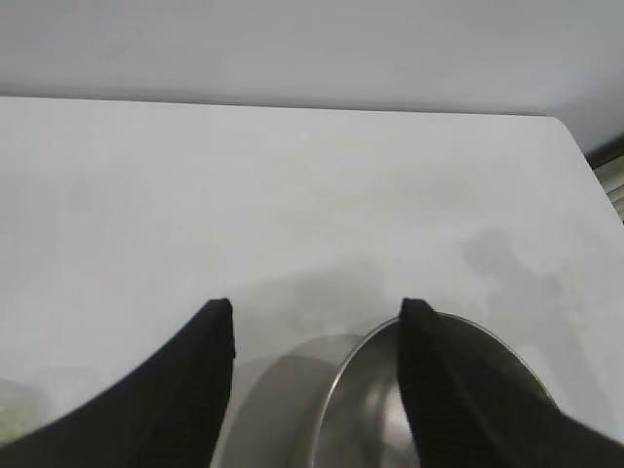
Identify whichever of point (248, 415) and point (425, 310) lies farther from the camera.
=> Point (248, 415) is more distant.
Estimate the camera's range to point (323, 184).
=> Point (323, 184) sits about 17.9 inches away.
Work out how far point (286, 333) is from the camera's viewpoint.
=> Somewhere near 14.4 inches.
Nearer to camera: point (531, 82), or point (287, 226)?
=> It's point (287, 226).
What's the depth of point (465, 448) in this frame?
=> Looks like 3.0 inches.
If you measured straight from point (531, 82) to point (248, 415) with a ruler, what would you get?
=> 20.1 inches
